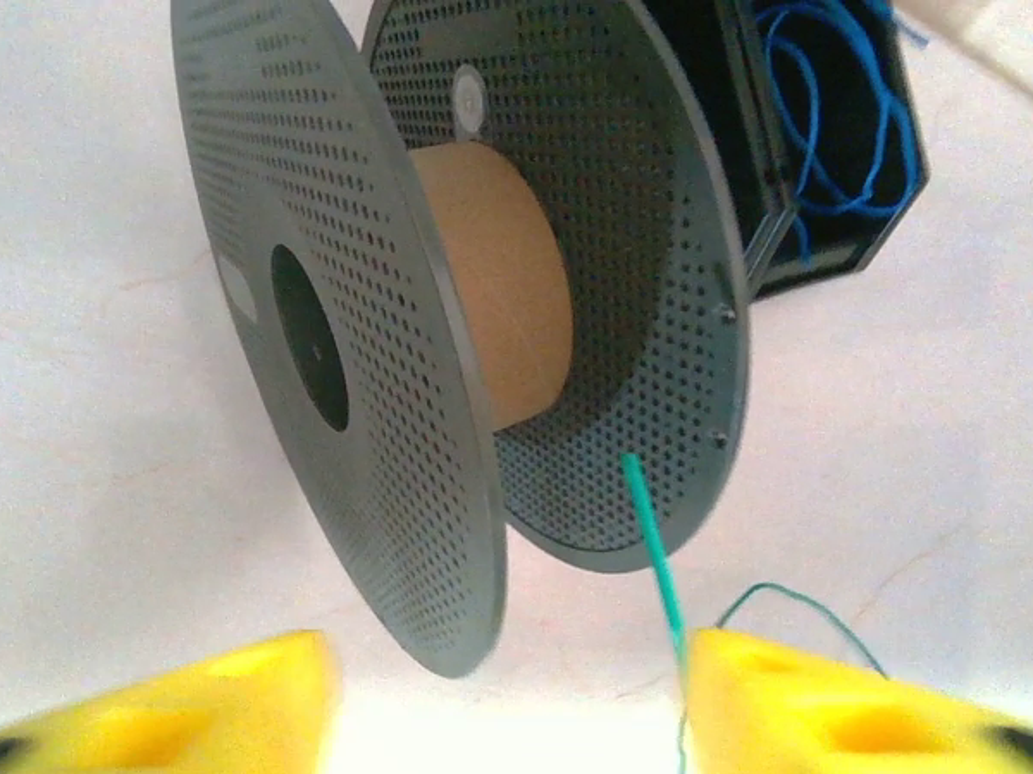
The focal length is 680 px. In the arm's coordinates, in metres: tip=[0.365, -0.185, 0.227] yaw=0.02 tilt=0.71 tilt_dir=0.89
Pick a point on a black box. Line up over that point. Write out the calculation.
Black box: pixel (830, 239)
Spot straight below the gripper: (259, 535)
Gap right in the picture: about 0.295 m
Gap up in the picture: about 0.148 m
Picture right, in the arm's axes = (cos(yaw), sin(yaw)) = (cos(0.02), sin(0.02)) = (1.000, 0.020)
Picture up, in the arm's axes = (-sin(yaw), cos(yaw)) = (-0.020, 1.000)
Move = gap right * picture right + gap up * picture up = 0.295 * (1.000, 0.020) + 0.148 * (-0.020, 1.000) = (0.292, 0.154) m
New position = tip + move = (0.365, -0.185) + (0.292, 0.154) = (0.657, -0.031) m
Length of the move = sqrt(0.292^2 + 0.154^2) = 0.330 m
Lined up already (within 0.02 m)? 0.330 >= 0.02, so no
